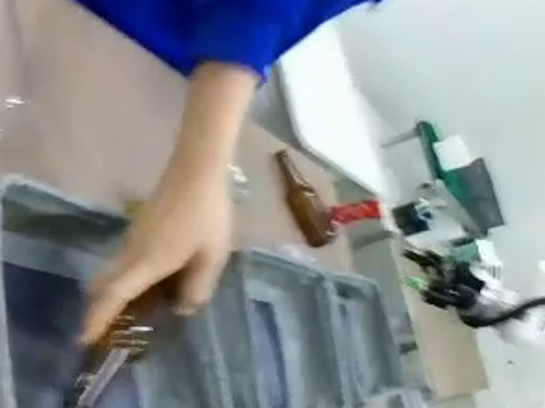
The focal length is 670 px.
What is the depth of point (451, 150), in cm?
240.8
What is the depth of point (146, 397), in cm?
64.8
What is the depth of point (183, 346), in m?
0.68
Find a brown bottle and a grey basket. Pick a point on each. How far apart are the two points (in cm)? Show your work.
Brown bottle: pixel (311, 213), depth ≈ 121.9 cm
Grey basket: pixel (24, 248), depth ≈ 55.8 cm
Offset in the image plane ≈ 26.8 cm
Depth offset = 121.9 - 55.8 = 66.1 cm
Total distance = sqrt(offset in the image plane^2 + depth offset^2) = sqrt(26.8^2 + 66.1^2) = 71.3 cm
